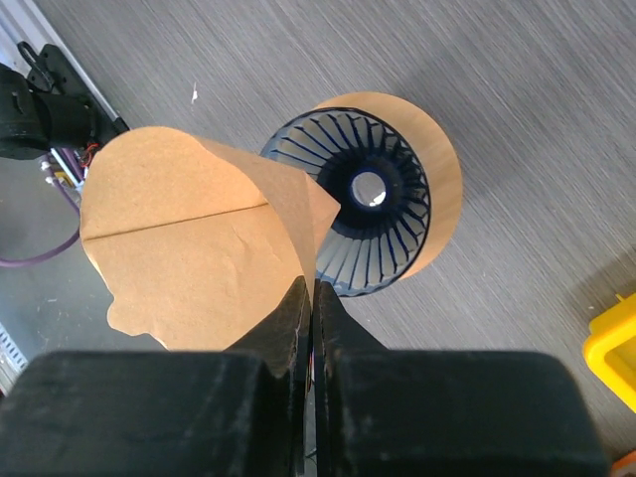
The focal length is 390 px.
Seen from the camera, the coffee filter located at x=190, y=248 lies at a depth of 0.157 m.
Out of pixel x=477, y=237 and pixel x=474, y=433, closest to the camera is pixel x=474, y=433.
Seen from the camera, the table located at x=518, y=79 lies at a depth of 0.320 m.
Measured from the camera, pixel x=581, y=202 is 0.324 m away.
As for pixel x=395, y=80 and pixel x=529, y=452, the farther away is pixel x=395, y=80.
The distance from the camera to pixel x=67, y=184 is 0.535 m.
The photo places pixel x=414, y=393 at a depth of 0.032 m.
